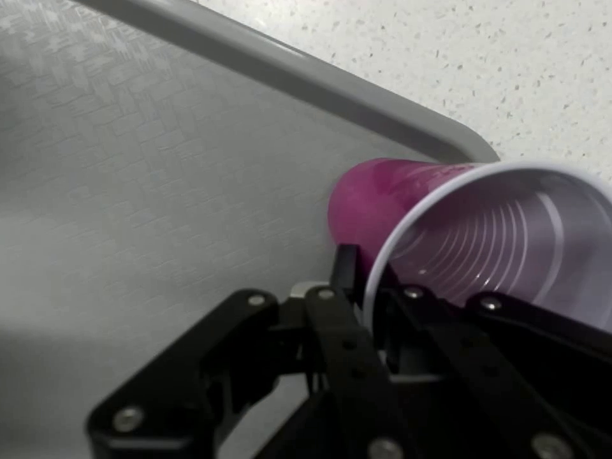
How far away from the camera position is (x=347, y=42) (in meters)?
0.248

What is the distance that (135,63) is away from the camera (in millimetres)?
233

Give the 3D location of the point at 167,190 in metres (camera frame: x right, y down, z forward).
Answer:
(-0.076, -0.021, 0.249)

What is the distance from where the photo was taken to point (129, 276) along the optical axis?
25.6 cm

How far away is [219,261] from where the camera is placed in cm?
26.2

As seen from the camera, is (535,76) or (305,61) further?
(535,76)

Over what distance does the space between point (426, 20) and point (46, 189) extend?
0.222 metres

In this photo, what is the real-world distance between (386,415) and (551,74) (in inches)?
9.99

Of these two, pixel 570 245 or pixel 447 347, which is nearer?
pixel 447 347

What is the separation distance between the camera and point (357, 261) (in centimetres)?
15.7

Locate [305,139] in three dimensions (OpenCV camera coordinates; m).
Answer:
(-0.001, -0.049, 0.254)

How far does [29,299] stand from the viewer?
25.1 centimetres

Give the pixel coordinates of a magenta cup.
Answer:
(386, 192)

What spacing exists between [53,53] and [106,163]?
6.0 cm

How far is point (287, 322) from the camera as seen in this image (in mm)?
123

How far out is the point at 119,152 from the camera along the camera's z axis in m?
0.241

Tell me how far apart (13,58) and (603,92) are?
31.8 centimetres

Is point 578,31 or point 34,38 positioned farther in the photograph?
point 578,31
